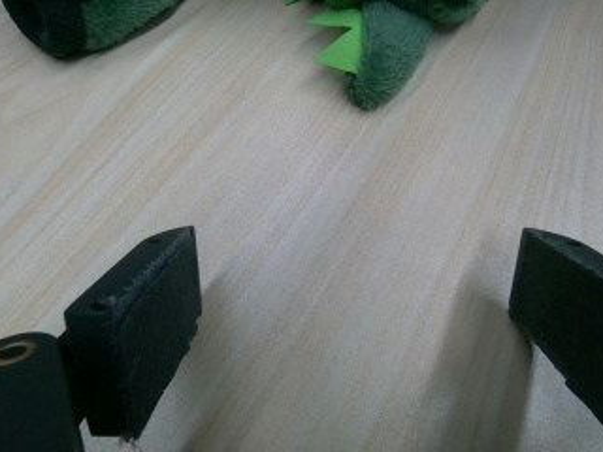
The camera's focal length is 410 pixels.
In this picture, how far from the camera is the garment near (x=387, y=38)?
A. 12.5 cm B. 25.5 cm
A
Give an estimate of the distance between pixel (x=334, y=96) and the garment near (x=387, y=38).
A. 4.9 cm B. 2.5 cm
B
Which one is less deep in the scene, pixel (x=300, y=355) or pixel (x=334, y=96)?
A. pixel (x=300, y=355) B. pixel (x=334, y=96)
A
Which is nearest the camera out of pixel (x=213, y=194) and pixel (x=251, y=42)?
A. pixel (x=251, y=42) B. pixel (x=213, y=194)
B
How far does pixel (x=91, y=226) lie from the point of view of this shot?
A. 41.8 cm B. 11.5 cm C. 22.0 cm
B
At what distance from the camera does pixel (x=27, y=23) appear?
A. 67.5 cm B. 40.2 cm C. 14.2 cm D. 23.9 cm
C
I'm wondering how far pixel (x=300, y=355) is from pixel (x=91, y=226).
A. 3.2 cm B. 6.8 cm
B
